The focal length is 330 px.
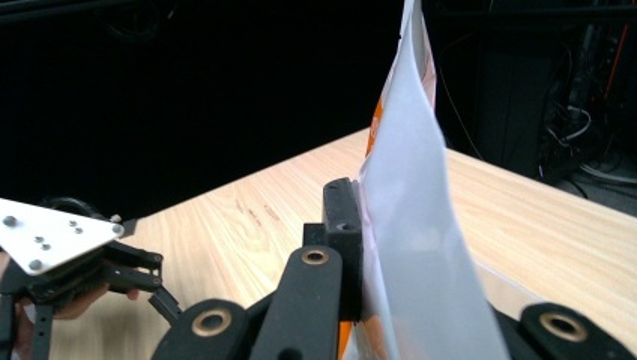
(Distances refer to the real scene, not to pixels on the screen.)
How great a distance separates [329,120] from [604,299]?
1006 millimetres

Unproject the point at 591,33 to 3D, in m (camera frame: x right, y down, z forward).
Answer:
(1.146, -0.615, 1.363)

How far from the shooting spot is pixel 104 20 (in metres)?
0.812

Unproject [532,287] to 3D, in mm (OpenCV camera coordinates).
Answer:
(203, 102, 306)

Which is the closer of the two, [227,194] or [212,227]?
[212,227]

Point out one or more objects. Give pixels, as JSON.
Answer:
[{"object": "bag", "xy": [412, 225]}]

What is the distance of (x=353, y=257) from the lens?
3.16 inches

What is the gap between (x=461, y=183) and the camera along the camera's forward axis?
46.6 cm

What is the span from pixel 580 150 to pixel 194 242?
1669 mm

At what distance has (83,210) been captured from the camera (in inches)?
10.28

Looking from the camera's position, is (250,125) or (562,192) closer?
(562,192)

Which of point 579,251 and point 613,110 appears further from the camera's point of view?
point 613,110

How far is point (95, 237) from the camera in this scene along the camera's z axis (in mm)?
243

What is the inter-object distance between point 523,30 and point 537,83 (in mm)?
189

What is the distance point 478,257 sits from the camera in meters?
0.348

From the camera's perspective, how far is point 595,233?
0.349 m

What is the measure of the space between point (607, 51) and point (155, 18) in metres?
1.751

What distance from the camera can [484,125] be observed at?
4.529 ft
